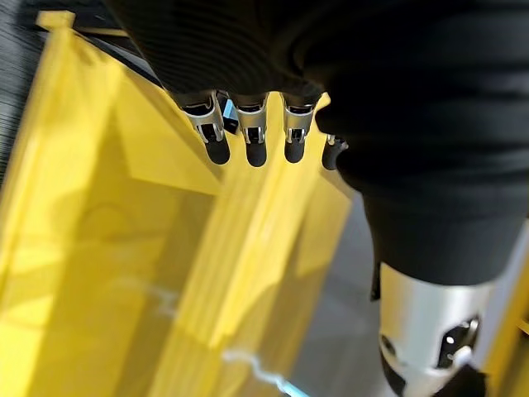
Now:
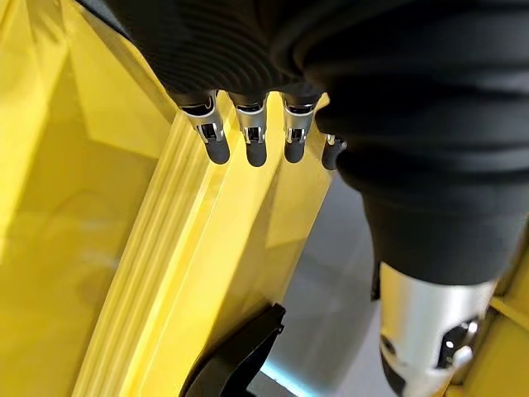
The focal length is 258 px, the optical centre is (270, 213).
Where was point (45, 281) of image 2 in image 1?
[91, 309]
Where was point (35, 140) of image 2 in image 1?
[87, 183]
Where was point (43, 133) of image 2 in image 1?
[93, 177]
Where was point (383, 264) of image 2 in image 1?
on the gripper
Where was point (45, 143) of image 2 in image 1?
[95, 185]
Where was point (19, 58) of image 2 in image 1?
[73, 114]
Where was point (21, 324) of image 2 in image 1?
[70, 350]
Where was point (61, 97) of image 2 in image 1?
[108, 144]
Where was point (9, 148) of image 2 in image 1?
[65, 193]
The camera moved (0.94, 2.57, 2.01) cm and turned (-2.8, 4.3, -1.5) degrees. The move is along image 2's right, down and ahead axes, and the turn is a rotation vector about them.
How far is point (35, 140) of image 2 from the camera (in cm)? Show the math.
In image 1: (87, 183)
Lens distortion: small
Corrected for the turn = (87, 183) rotated by (2.8, -4.3, 1.5) degrees = (56, 163)
Parallax in y = 163 − 140 = 23 px
Pixels from centre = 163 − 213 = -50 px
Depth = (focal length × move down − pixels from centre × move ahead) / parallax = (258 × 2.57 − (-50) × 2.01) / 23 = (663.06 − (-100.5)) / 23 = 763.56 / 23 = 33.2 cm
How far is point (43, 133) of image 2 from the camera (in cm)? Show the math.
In image 1: (93, 177)
Lens distortion: small
Corrected for the turn = (93, 177) rotated by (2.8, -4.3, 1.5) degrees = (62, 156)
Parallax in y = 156 − 133 = 23 px
Pixels from centre = 156 − 213 = -57 px
Depth = (focal length × move down − pixels from centre × move ahead) / parallax = (258 × 2.57 − (-57) × 2.01) / 23 = (663.06 − (-114.57)) / 23 = 777.63 / 23 = 33.8 cm
